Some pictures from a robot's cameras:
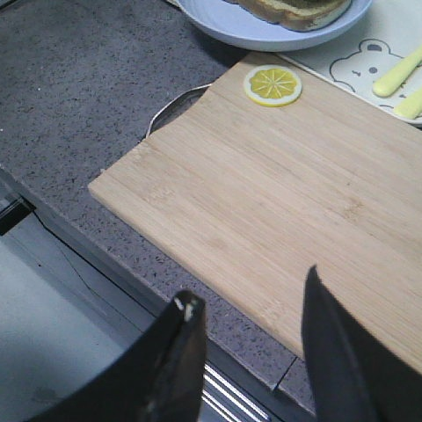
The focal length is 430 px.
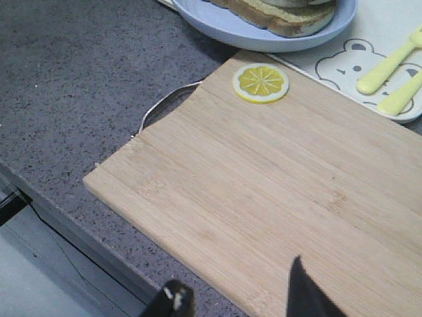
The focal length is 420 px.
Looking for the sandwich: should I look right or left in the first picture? right
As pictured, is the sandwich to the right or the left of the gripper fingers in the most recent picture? right
